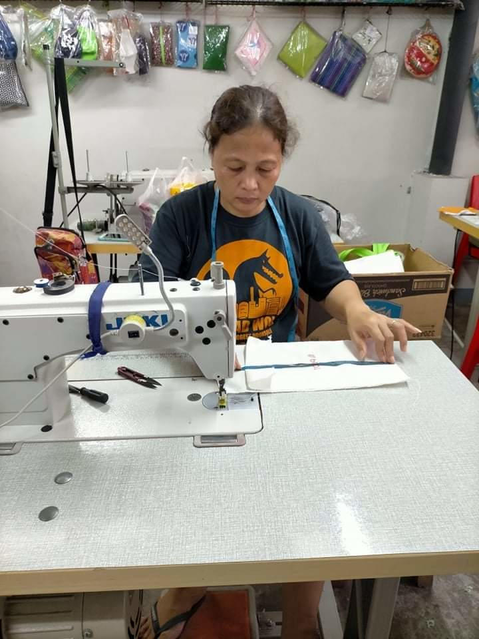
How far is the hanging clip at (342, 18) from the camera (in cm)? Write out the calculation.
Opposite edges: (344, 8), (341, 31)
Physical size across the view ~ 15.0 cm
Size in pixels = sqrt((344 - 341)**2 + (31 - 8)**2) = 23 px
Focal length ~ 460 px
Distance from the camera = focal length * physical size / size in pixels = 460 * 15.0 / 23 = 300.0 cm
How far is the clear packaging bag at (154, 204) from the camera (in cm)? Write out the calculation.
Opposite edges: (158, 169), (146, 230)
Physical size across the view ~ 31.8 cm
Size in pixels = sqrt((158 - 146)**2 + (230 - 169)**2) = 62 px
Distance from the camera = focal length * physical size / size in pixels = 460 * 31.8 / 62 = 235.9 cm
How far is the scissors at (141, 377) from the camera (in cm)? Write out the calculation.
Opposite edges: (117, 368), (160, 386)
Physical size across the view ~ 11.1 cm
Size in pixels = sqrt((160 - 117)**2 + (386 - 368)**2) = 47 px
Distance from the camera = focal length * physical size / size in pixels = 460 * 11.1 / 47 = 108.6 cm
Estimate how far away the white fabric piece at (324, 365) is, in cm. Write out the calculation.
Opposite edges: (242, 365), (403, 370)
Physical size across the view ~ 38.1 cm
Size in pixels = sqrt((403 - 242)**2 + (370 - 365)**2) = 161 px
Distance from the camera = focal length * physical size / size in pixels = 460 * 38.1 / 161 = 108.9 cm
